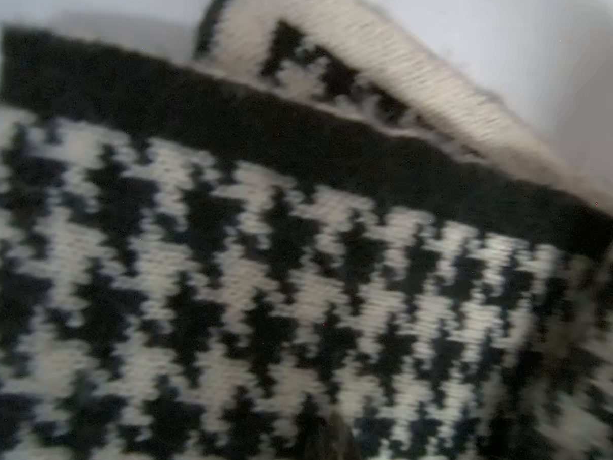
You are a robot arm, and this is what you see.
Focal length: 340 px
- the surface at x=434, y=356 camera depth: 11.4 cm.
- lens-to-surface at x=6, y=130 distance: 9.0 cm.
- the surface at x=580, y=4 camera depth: 12.5 cm.
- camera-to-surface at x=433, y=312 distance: 11.2 cm.
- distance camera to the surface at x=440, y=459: 11.6 cm.
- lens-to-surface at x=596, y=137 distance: 13.1 cm.
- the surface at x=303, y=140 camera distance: 10.0 cm.
